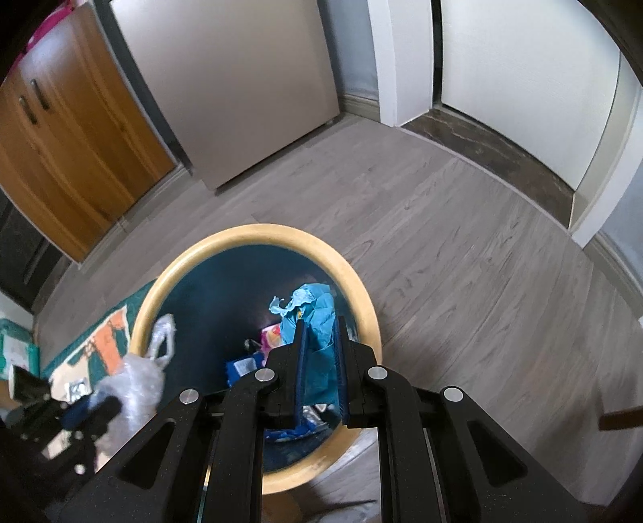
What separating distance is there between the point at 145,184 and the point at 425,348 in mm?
1017

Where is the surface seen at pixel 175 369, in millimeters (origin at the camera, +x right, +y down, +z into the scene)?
(-181, 128, 247)

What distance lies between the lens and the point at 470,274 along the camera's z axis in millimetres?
456

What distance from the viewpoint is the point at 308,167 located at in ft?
2.362

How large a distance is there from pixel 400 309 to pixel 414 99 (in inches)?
31.15

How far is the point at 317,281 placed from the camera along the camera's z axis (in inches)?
9.70

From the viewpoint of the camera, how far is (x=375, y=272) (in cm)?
50.3

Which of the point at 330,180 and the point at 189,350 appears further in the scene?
the point at 330,180

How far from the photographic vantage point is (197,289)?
0.276m

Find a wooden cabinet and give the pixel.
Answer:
(68, 133)

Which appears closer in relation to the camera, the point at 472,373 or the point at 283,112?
the point at 472,373

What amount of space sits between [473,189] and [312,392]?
680 mm

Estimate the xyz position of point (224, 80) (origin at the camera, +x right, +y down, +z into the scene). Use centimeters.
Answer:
(-26.5, -50.1, 48.9)

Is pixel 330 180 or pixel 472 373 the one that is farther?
pixel 330 180

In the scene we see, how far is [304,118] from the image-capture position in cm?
74.1

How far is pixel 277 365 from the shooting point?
0.086 meters

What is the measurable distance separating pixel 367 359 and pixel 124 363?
0.178 m

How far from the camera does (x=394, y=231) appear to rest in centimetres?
54.5
